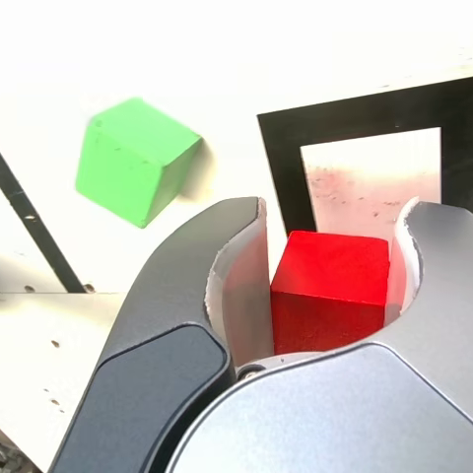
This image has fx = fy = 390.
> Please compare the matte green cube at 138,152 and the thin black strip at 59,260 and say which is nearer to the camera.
The matte green cube.
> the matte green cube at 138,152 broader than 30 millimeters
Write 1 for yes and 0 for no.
1
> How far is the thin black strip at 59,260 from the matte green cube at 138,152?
Around 163 millimeters.
